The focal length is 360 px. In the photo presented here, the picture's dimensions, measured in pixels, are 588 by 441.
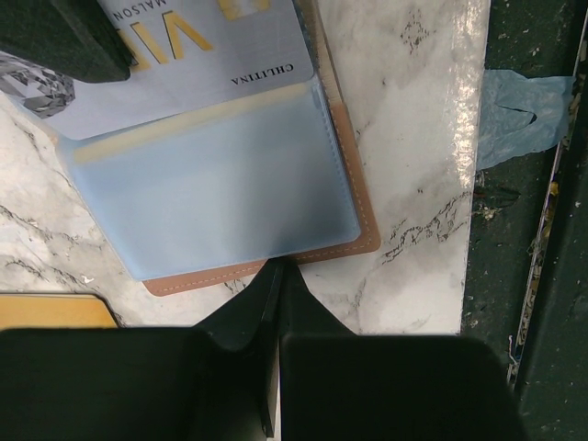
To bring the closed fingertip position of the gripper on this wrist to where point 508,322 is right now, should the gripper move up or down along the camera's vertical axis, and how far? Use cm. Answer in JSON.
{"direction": "down", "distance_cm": 3.0}

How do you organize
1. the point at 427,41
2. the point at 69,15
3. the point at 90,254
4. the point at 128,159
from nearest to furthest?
1. the point at 69,15
2. the point at 427,41
3. the point at 128,159
4. the point at 90,254

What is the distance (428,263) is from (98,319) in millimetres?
167

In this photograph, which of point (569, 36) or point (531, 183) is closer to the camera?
point (569, 36)

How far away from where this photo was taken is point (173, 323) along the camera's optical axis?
18.6 centimetres

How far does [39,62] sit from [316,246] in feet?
0.311

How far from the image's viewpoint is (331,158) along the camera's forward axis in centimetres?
11.4

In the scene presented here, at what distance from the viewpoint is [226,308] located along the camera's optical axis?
0.305 feet

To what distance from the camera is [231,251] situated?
13.7 centimetres

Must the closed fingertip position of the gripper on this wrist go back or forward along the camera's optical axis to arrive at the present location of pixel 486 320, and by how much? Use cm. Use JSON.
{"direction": "forward", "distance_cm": 2.9}

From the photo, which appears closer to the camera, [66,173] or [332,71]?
[332,71]

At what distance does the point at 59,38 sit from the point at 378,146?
89 mm

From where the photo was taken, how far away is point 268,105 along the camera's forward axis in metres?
0.106

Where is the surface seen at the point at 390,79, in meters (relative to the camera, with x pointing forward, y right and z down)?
(0.105, 0.027, -0.043)

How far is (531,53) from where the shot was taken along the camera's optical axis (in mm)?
111

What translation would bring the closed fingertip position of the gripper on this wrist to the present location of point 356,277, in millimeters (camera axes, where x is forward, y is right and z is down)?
(1, 32, 3)

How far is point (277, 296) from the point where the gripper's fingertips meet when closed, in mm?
47

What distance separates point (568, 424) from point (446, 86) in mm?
196

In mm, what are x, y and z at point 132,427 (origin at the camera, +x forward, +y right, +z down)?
(29, -13, 16)

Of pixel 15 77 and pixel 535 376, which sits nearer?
pixel 15 77

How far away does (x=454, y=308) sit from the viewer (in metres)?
0.153

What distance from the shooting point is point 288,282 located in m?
0.114

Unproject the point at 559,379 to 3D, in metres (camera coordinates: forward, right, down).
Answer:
(0.171, 0.126, 0.074)

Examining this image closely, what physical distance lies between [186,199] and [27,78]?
0.056m

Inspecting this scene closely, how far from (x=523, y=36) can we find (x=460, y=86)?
1.12 inches

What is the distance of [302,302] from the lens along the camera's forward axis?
3.78 inches

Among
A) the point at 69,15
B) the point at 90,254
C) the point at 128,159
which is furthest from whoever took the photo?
the point at 90,254
